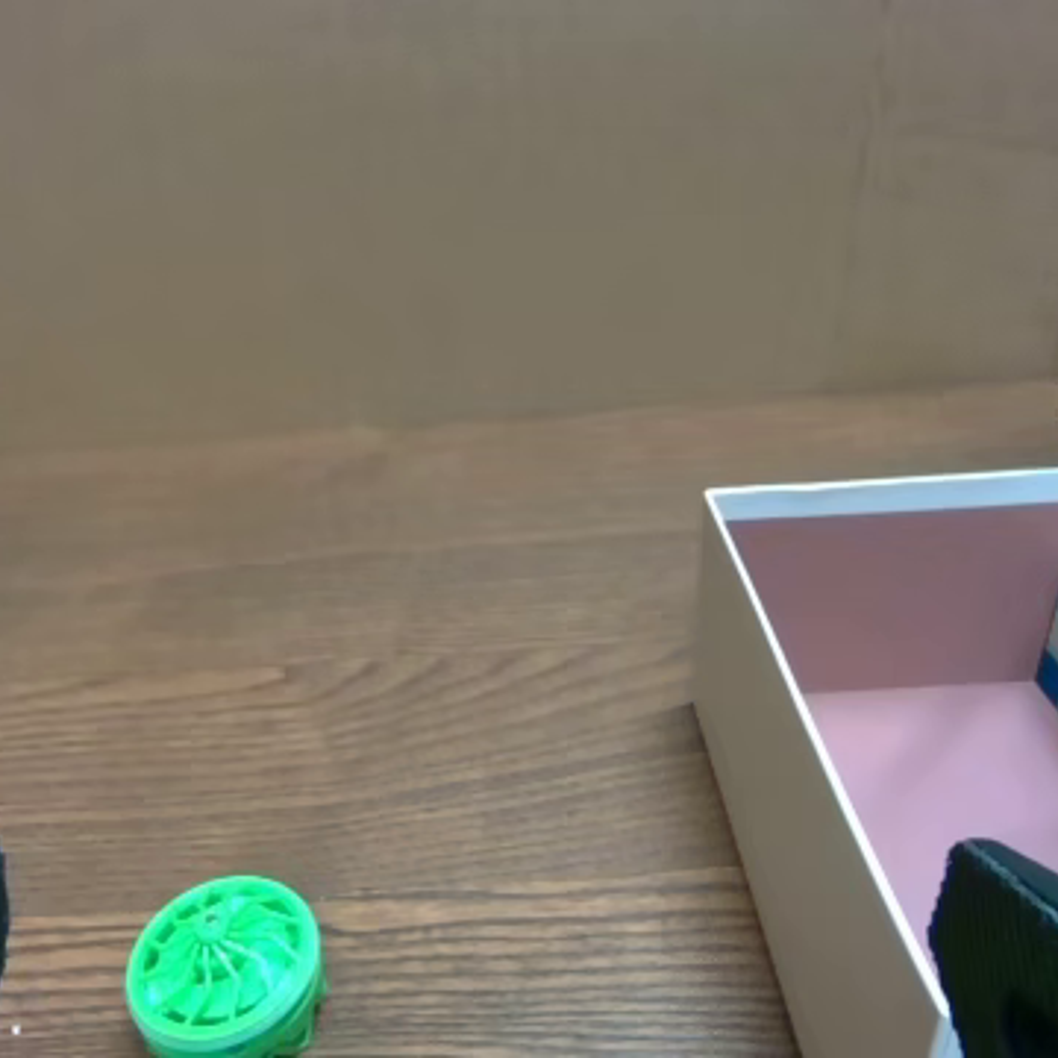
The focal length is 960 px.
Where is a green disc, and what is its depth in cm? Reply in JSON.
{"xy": [227, 950], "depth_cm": 25.0}
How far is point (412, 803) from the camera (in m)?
0.33
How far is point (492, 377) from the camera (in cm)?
59.2
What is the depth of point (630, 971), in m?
0.27
